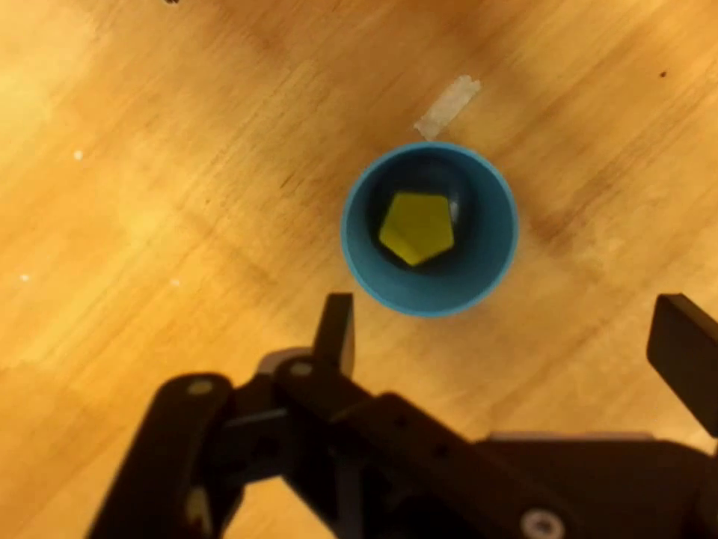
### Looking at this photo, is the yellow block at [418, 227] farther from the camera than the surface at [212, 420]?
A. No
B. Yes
B. Yes

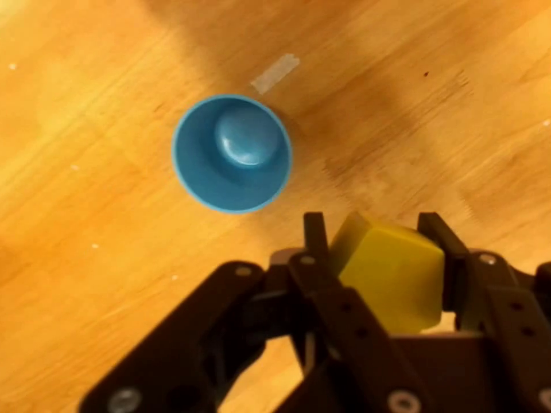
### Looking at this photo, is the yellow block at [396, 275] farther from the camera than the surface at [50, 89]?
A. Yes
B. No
B. No

